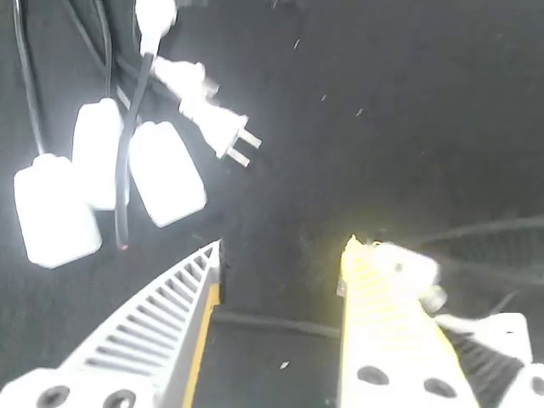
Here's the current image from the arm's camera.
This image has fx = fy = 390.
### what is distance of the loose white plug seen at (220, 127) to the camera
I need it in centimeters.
about 21.8 centimeters

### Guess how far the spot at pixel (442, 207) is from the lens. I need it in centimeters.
about 23.0 centimeters

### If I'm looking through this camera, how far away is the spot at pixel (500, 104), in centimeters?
about 25.5 centimeters

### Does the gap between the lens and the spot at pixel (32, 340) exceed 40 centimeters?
no

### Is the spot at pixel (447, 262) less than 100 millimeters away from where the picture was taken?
no

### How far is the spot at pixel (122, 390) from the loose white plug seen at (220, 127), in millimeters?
about 167 millimeters

